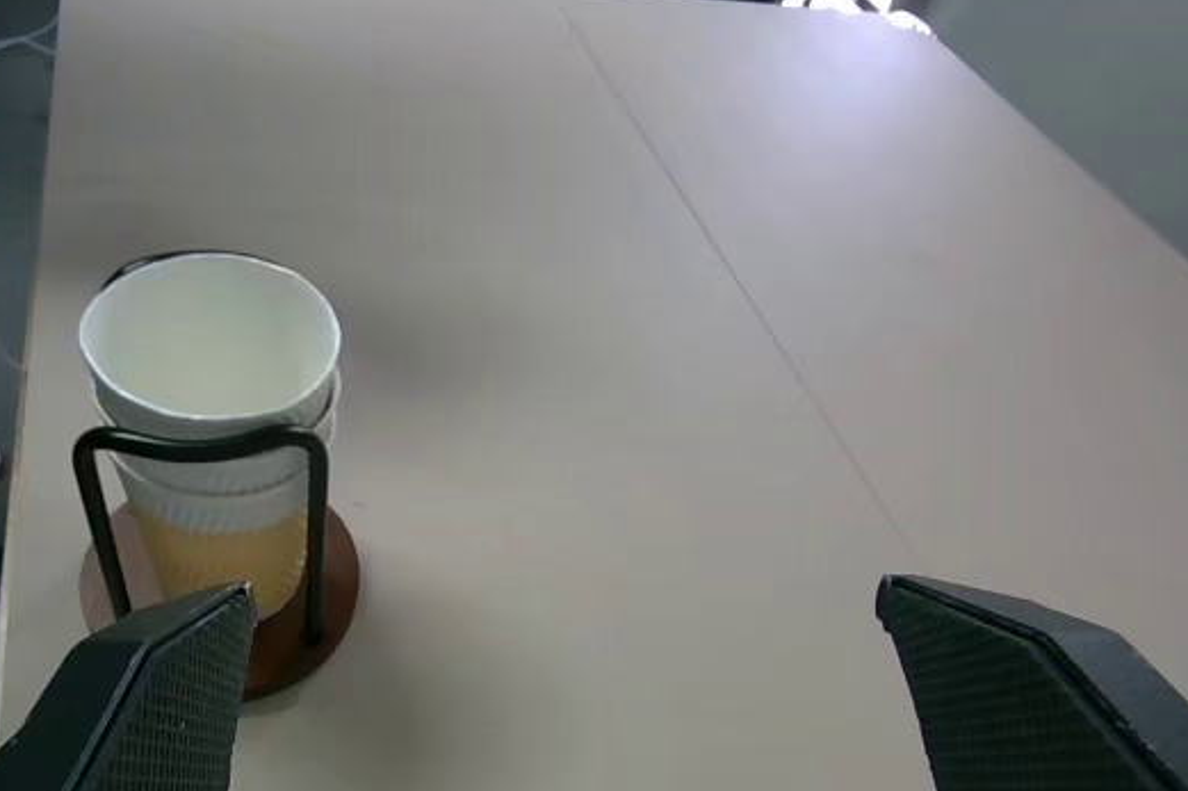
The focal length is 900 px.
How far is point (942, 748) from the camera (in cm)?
9.1
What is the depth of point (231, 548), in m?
0.287
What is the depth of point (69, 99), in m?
0.532
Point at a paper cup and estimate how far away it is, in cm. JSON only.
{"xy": [204, 345], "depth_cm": 27.3}
